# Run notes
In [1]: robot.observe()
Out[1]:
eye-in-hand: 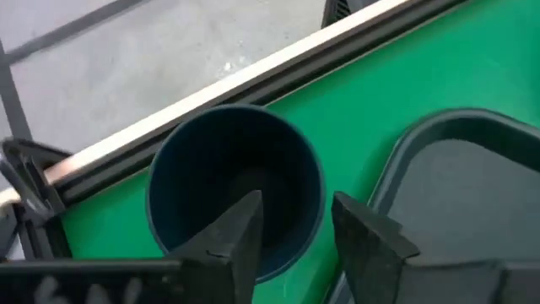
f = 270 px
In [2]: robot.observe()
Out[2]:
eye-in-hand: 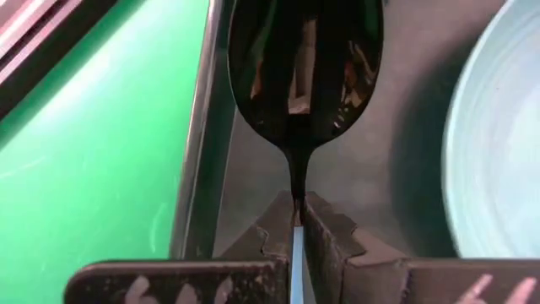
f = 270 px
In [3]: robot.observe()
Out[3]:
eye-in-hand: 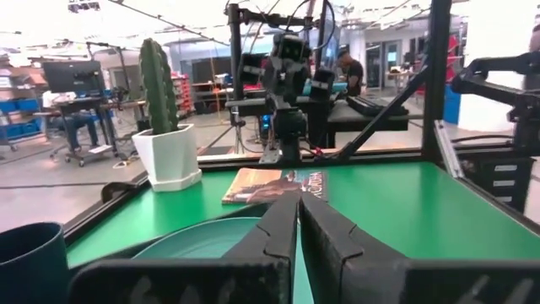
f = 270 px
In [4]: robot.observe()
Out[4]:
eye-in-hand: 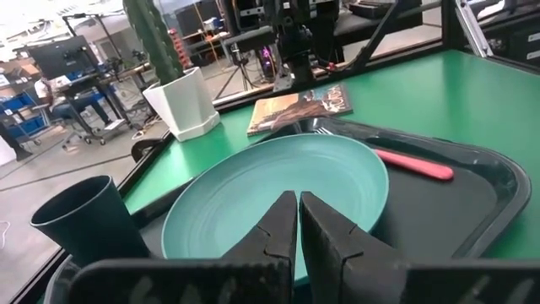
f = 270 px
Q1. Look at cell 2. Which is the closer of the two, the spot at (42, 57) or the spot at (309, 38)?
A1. The spot at (309, 38)

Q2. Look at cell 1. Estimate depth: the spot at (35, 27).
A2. 129.0 cm

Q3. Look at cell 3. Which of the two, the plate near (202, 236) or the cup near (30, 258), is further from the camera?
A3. The plate

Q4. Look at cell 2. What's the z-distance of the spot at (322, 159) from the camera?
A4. 17.9 cm

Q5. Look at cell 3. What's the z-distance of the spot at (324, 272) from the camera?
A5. 7.1 cm

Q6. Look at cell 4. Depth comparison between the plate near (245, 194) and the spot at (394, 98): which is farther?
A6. The spot at (394, 98)

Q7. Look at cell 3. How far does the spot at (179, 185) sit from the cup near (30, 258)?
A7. 39.7 cm

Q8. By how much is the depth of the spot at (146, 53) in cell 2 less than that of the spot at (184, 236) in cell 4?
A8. 12.2 cm

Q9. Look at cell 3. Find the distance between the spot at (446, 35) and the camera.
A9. 62.4 cm

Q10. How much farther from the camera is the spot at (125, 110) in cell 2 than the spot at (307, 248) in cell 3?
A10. 10.6 cm

